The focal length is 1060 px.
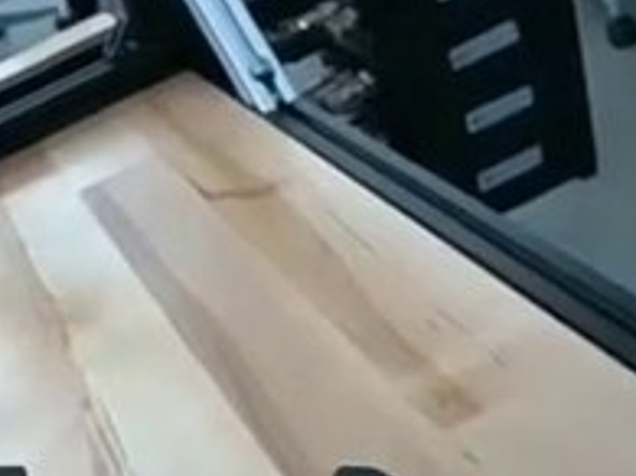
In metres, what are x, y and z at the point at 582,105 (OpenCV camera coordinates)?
(0.162, -0.081, 0.725)

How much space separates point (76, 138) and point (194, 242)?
0.17 meters

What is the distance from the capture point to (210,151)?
1.693ft

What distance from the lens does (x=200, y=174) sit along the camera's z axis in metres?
0.50

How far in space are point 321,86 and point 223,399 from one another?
35.4 cm

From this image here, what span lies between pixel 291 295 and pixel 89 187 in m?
0.17

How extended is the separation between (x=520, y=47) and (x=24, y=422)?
0.43 metres

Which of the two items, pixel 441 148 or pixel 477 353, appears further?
pixel 441 148

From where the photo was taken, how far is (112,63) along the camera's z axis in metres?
0.60

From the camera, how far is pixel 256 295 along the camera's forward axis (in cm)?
39.8

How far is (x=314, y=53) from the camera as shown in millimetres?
663

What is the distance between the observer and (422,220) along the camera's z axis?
0.41 metres

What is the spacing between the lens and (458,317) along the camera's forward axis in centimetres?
35.3

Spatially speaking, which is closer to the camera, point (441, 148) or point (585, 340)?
point (585, 340)

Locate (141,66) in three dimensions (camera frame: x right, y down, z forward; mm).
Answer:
(-101, -97, 606)

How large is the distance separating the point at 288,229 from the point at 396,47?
10.19 inches

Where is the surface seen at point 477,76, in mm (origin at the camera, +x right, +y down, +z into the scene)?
(93, -96, 686)

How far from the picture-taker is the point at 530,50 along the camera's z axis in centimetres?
69.6

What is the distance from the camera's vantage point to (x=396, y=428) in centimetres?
31.5

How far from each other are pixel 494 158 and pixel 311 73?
13.2 centimetres
